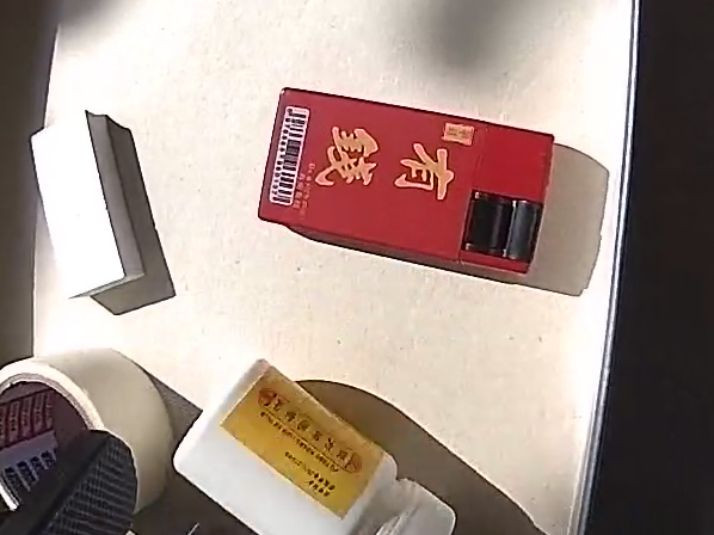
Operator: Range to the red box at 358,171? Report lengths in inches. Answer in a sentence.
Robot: The camera sees the red box at 358,171 at a depth of 6.7in.
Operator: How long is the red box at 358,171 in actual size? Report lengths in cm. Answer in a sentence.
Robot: The span of the red box at 358,171 along its longest direction is 6.6cm.
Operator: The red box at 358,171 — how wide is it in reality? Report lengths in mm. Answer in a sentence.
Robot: The red box at 358,171 is approximately 32mm in width.
